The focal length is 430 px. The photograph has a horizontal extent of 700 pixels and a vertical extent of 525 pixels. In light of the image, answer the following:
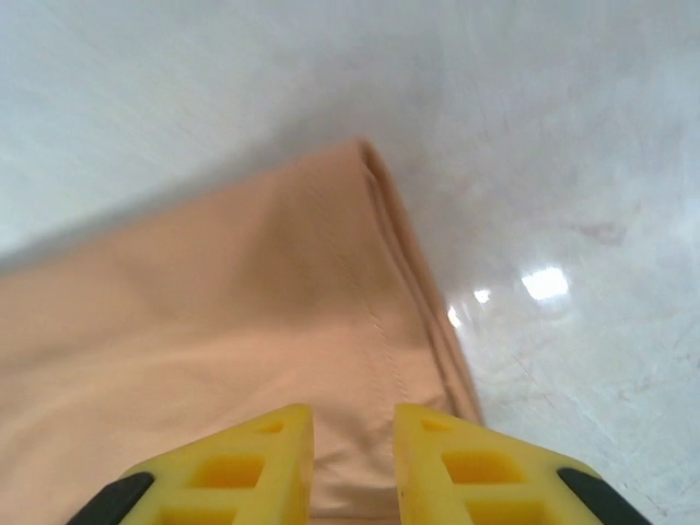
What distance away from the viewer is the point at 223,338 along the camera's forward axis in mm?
120

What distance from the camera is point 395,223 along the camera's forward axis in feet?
0.355

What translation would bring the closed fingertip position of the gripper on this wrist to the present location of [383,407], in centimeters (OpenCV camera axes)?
(0.9, 0.5, 2.6)

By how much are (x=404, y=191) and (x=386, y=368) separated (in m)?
0.047

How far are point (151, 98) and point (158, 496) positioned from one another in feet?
0.280

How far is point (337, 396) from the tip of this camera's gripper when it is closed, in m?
0.027

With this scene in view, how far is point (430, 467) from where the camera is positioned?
64 millimetres

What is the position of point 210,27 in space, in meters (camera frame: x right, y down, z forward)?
(-0.030, -0.052, 0.094)

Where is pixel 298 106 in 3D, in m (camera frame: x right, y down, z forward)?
(-0.011, -0.036, 0.099)

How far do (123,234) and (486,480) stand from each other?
10.3cm

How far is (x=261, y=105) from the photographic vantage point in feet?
0.327

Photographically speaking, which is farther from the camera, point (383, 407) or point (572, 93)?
point (383, 407)

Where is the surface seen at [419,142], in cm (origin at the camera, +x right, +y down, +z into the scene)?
(1.8, -2.8, 10.1)

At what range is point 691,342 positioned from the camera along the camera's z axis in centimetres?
11.5

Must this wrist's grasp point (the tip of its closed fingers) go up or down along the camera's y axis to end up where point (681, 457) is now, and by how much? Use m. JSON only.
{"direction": "down", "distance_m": 0.024}

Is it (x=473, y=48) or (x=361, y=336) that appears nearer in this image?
(x=473, y=48)

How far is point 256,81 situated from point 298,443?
7.8cm

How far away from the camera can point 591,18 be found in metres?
0.089

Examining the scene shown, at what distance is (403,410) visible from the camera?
84 mm

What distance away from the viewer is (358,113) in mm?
99

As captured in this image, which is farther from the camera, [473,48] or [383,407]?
[383,407]

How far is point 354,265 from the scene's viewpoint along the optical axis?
0.111 m

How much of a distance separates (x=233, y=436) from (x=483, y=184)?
3.07 inches

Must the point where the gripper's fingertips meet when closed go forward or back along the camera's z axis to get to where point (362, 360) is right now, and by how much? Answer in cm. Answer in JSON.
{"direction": "forward", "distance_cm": 2.3}
